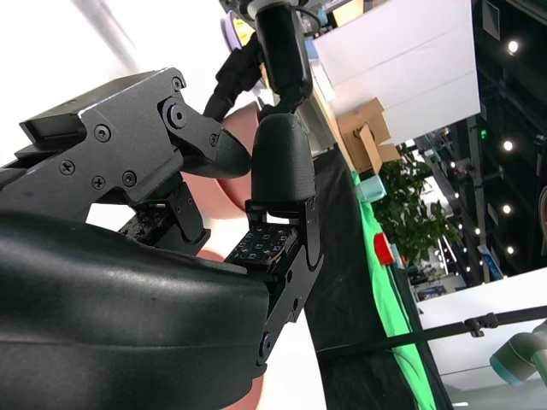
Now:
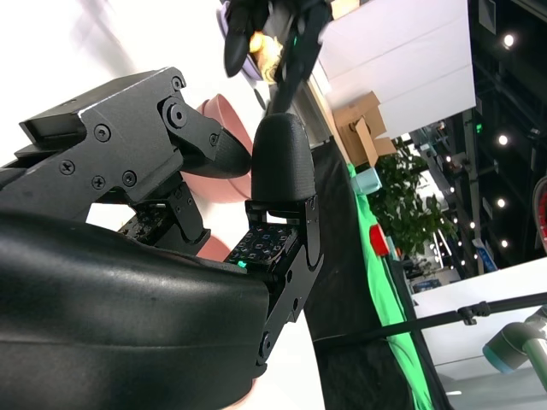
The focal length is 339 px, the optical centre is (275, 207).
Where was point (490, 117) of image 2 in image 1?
[494, 123]
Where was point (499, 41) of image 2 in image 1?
[503, 47]
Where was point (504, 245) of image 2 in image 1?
[510, 252]
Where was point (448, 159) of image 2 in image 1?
[452, 164]
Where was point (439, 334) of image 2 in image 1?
[445, 343]
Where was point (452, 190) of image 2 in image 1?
[457, 195]
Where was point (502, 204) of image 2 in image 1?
[507, 210]
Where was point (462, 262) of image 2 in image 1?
[468, 269]
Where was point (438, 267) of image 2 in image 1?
[443, 273]
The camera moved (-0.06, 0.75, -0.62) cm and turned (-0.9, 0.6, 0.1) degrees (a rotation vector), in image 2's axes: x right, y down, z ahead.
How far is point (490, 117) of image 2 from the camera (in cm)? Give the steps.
Match in image 1: (494, 123)
Lens distortion: small
With the camera's turn undone = (494, 123) rotated by (0.9, -0.6, -0.1) degrees = (490, 118)
Disparity in y = 118 - 117 = 1 px, too small to triangulate
Depth by eye ≈ 443.4 cm
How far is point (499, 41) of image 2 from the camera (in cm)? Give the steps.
Match in image 1: (503, 47)
Lens distortion: small
With the camera's turn undone = (503, 47) rotated by (0.9, -0.6, -0.1) degrees = (499, 41)
Disparity in x = 499 - 499 = 0 px, too small to triangulate
Depth by eye ≈ 365.6 cm
